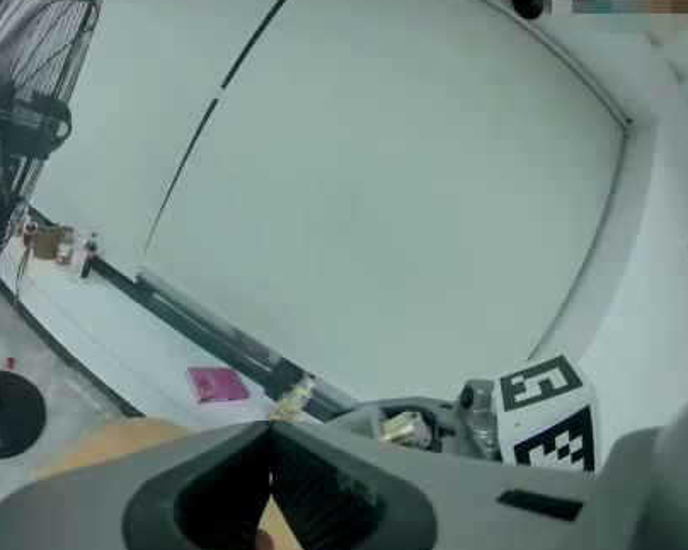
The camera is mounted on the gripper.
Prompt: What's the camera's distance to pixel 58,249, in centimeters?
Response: approx. 71.9 cm

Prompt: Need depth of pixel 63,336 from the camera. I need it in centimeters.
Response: approx. 69.5 cm

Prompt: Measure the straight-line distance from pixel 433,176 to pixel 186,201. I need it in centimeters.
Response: approx. 96.2 cm

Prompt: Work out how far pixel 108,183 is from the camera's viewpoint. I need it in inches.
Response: approx. 33.1 in

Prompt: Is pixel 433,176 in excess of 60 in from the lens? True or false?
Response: false

